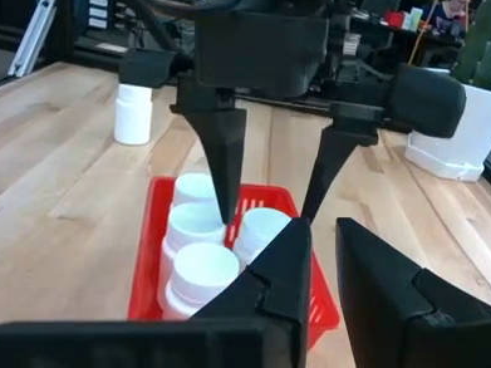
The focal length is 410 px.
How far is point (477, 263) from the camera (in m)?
0.430
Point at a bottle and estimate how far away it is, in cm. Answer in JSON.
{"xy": [134, 103], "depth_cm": 47.3}
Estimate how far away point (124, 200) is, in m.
0.392
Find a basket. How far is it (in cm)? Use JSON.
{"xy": [258, 196], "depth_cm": 35.2}
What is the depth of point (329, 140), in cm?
22.1
